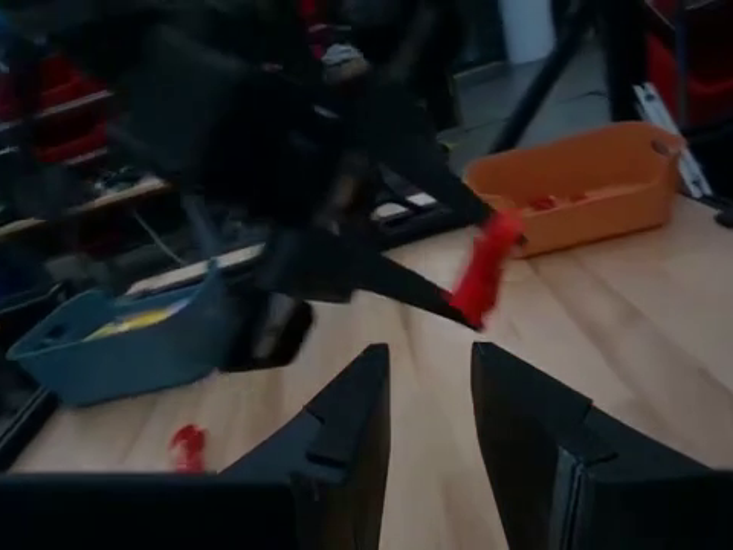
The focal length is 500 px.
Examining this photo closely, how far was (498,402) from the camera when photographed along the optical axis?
0.277ft

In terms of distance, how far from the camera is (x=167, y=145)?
0.536ft

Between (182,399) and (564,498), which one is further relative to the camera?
(182,399)

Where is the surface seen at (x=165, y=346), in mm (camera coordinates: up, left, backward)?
(-67, 189, -468)

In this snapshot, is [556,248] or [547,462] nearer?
[547,462]

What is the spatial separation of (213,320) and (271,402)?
0.427 ft

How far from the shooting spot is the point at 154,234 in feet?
9.232

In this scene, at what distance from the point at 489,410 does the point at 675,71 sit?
1659 mm

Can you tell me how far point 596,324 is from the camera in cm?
38.8

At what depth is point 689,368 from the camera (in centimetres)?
31.8

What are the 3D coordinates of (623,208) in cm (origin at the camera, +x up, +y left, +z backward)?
(6.5, -25.1, -47.3)

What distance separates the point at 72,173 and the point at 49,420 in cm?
243.9

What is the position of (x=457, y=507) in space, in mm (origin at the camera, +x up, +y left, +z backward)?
(-135, -53, -283)

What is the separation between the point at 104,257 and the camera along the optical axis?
3185 millimetres

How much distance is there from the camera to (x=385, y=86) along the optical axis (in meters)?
0.184

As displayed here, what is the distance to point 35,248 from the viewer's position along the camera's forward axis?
298.6 centimetres

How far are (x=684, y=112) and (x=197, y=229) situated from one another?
2342 mm

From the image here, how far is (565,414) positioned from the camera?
70 millimetres

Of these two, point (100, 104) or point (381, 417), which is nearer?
point (381, 417)

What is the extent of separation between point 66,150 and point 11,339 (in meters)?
1.423

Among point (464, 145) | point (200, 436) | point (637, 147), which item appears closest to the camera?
point (200, 436)

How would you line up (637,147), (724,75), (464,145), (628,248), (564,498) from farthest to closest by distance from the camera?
(464,145)
(724,75)
(637,147)
(628,248)
(564,498)

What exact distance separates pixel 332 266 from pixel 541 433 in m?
0.136
